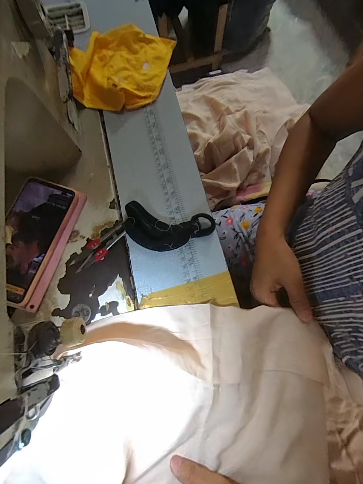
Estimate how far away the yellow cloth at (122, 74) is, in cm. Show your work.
Opposite edges: (68, 57), (171, 57)
Real size ≈ 17.4 cm
Size in pixels = 171 − 68 = 103 px
Focal length ≈ 220 px
Distance = focal length × real size / size in pixels = 220 × 17.4 / 103 = 37.2 cm
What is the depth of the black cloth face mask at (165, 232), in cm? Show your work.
Opposite edges: (125, 212), (215, 228)
Real size ≈ 12.3 cm
Size in pixels = √((215 − 125)² + (228 − 212)²) = 91 px
Distance = focal length × real size / size in pixels = 220 × 12.3 / 91 = 29.7 cm
